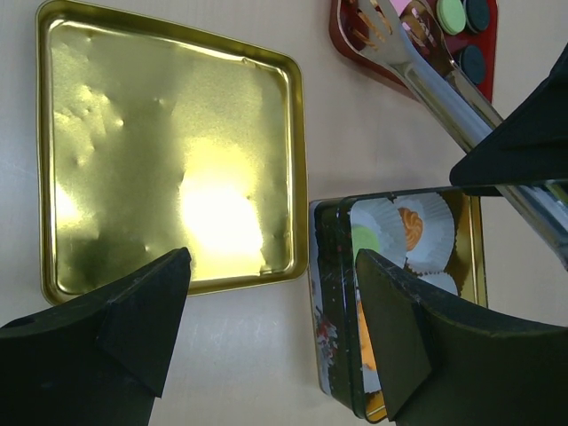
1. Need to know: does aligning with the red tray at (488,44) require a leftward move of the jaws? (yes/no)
No
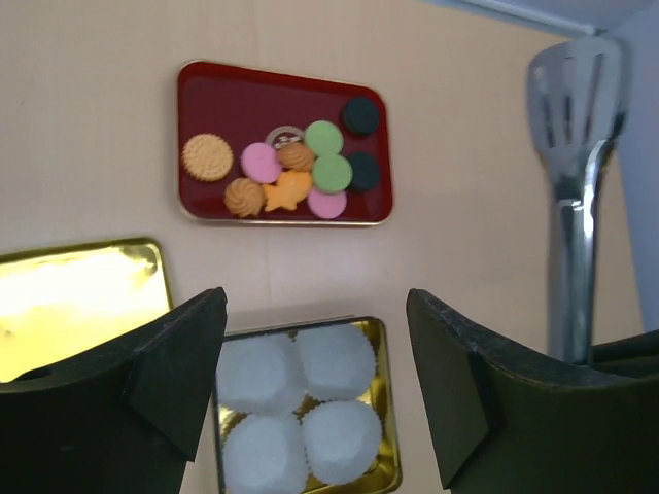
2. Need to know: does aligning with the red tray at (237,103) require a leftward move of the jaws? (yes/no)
Yes
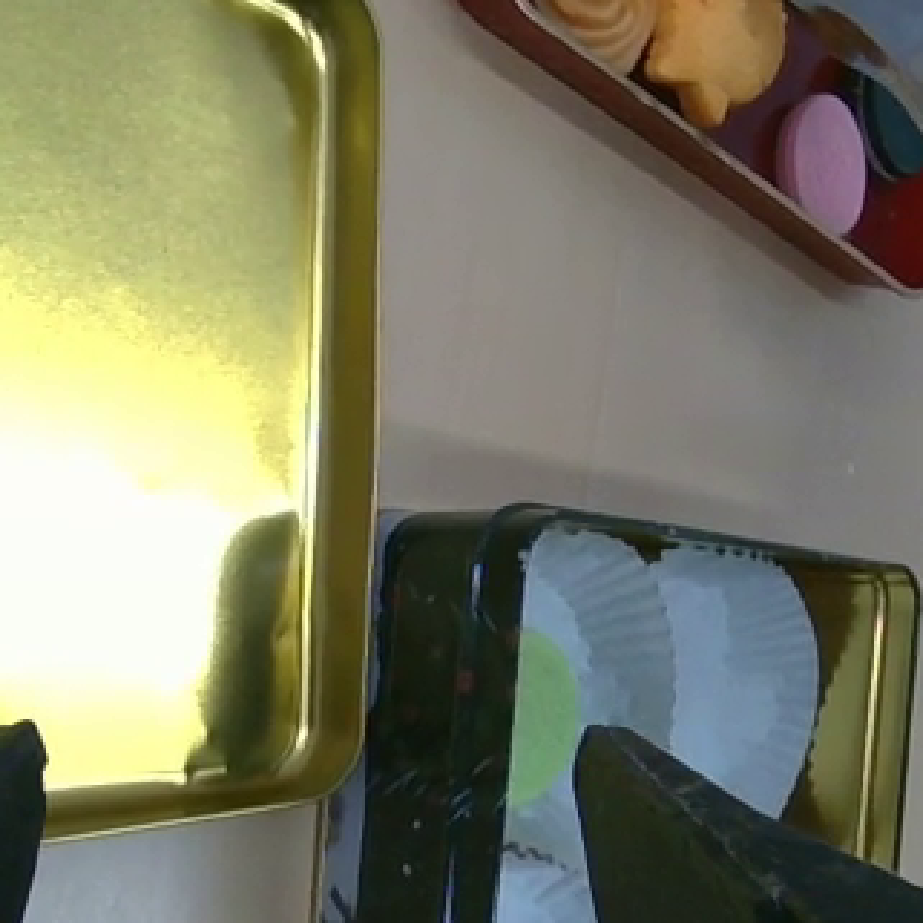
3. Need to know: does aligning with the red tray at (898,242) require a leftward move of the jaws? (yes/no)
No
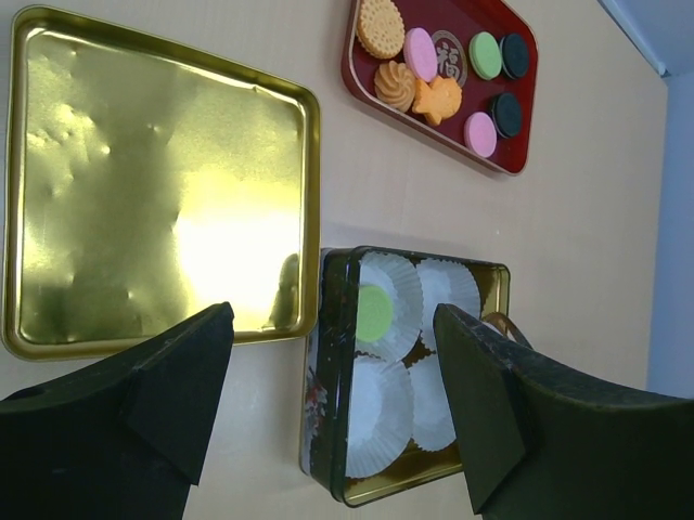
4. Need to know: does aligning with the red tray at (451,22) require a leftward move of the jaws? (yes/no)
No
